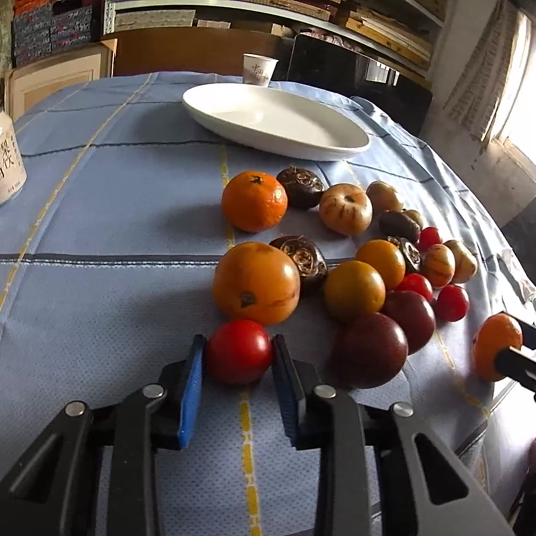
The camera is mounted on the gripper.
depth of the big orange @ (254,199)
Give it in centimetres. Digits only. 16.1
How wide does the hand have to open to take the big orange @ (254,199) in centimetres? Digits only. 4.4
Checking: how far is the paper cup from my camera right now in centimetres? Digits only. 39.7
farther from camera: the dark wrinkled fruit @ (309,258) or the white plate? white plate
